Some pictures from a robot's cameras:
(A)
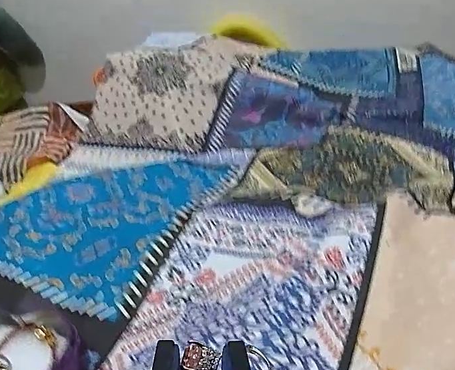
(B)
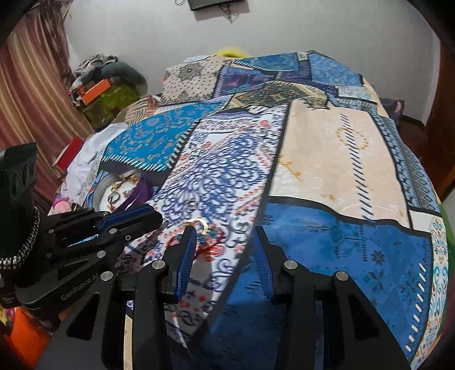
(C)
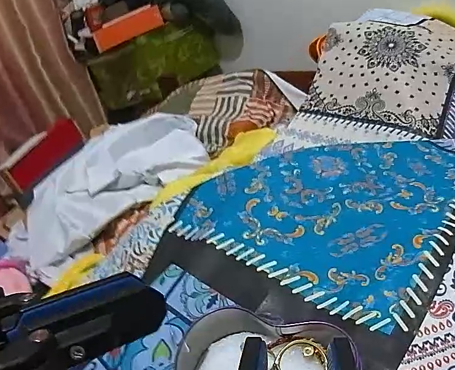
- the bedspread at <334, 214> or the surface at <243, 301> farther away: The bedspread at <334, 214>.
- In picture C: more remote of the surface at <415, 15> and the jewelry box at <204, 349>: The surface at <415, 15>.
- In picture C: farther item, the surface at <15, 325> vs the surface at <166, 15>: The surface at <166, 15>.
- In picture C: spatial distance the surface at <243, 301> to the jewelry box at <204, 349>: 0.051 m.
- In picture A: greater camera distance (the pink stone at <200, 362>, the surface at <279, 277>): The surface at <279, 277>.
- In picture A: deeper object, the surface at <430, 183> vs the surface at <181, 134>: The surface at <181, 134>.
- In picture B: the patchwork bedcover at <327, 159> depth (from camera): 0.174 m.
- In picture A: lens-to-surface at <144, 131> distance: 0.628 m.
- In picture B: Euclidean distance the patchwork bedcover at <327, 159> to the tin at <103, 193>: 0.329 m.
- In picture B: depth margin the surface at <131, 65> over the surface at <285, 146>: 1.056 m.
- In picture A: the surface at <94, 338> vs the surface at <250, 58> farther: The surface at <250, 58>.
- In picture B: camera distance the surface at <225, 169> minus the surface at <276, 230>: 0.051 m.
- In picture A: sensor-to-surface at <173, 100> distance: 0.641 m.
